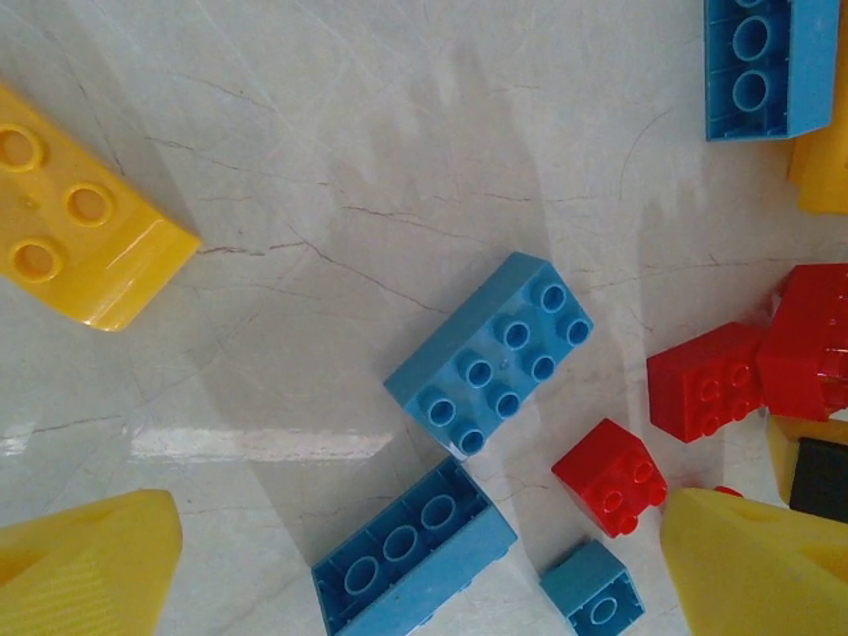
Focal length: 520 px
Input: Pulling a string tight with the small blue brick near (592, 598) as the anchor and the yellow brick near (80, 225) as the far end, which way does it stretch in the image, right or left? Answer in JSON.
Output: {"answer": "left"}
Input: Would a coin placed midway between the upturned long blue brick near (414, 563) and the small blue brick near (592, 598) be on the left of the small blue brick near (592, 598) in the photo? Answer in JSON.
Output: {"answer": "yes"}
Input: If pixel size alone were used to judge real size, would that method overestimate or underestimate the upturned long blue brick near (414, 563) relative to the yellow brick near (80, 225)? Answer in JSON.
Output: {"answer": "underestimate"}
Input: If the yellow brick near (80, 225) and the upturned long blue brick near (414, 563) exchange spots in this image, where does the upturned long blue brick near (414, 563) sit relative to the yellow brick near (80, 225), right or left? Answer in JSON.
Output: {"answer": "left"}
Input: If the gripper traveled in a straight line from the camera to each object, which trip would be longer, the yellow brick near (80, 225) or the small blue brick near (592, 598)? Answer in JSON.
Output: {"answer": "the small blue brick"}
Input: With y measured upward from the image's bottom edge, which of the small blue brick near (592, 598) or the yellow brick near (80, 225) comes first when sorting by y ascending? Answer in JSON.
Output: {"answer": "the small blue brick"}
